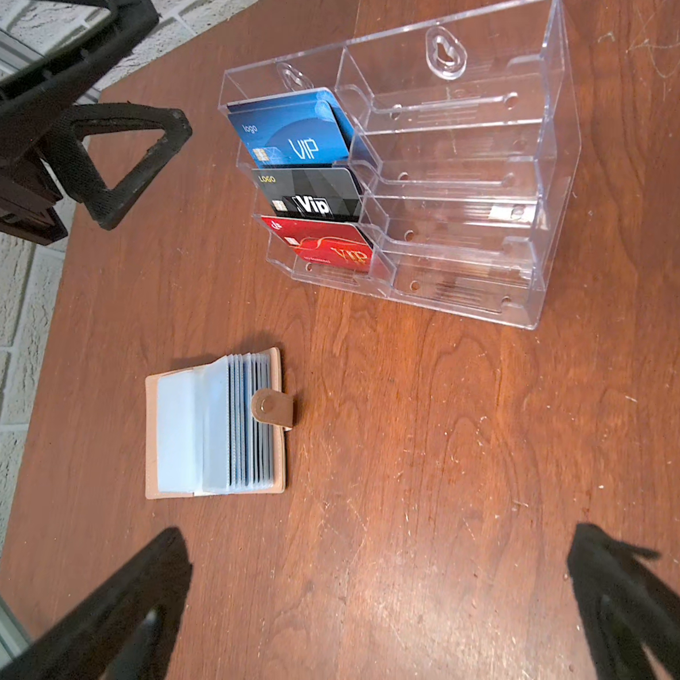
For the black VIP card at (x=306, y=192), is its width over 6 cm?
No

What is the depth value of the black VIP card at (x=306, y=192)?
24.5 cm

